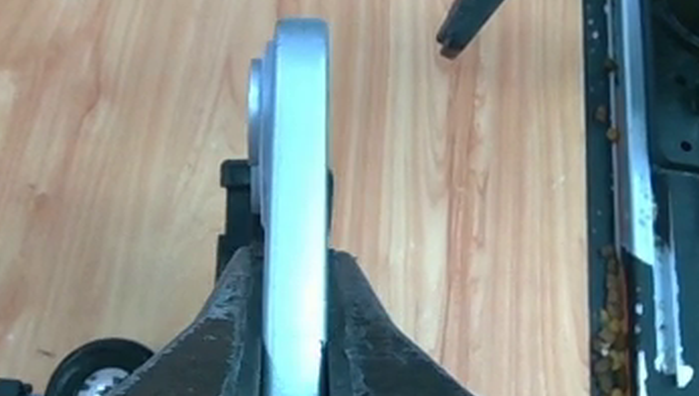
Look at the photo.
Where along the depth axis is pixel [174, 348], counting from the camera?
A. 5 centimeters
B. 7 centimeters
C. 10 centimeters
C. 10 centimeters

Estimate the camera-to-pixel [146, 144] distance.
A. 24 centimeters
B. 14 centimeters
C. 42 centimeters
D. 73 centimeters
C. 42 centimeters

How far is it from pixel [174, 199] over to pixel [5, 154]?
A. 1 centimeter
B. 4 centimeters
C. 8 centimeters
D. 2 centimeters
C. 8 centimeters

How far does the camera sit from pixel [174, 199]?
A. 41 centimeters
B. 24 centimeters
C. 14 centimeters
A. 41 centimeters

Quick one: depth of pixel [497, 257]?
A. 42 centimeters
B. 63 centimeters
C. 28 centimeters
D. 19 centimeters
A. 42 centimeters

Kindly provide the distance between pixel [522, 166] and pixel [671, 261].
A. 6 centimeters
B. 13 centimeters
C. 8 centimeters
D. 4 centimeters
C. 8 centimeters

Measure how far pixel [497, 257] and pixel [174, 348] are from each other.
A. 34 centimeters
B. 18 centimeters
A. 34 centimeters

